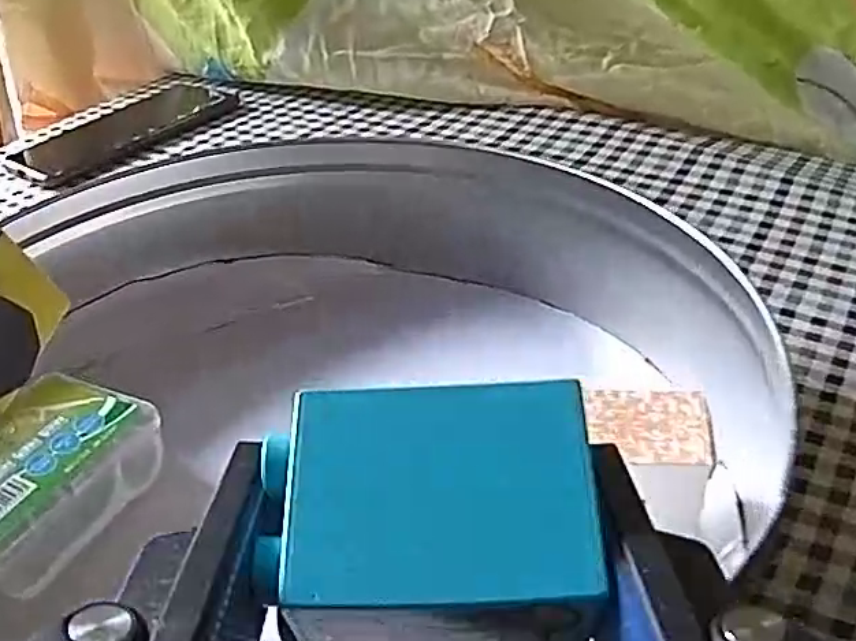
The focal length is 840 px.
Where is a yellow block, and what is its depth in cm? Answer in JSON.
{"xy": [8, 282], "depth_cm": 15.4}
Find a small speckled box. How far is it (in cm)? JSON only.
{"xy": [651, 423], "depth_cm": 19.8}
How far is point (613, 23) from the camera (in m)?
0.47
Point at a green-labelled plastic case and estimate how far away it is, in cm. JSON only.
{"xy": [43, 470], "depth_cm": 21.4}
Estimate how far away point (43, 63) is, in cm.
67.8
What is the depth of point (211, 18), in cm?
57.8
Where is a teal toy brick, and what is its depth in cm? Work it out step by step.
Position in the image: (439, 511)
Opposite edges: (280, 538), (603, 523)
Size in the image = sqrt((603 - 280)^2 + (538 - 523)^2) = 323 px
Physical size: about 3.8 cm
Distance from the camera = focal length * physical size / size in the image = 840 * 3.8 / 323 = 9.9 cm
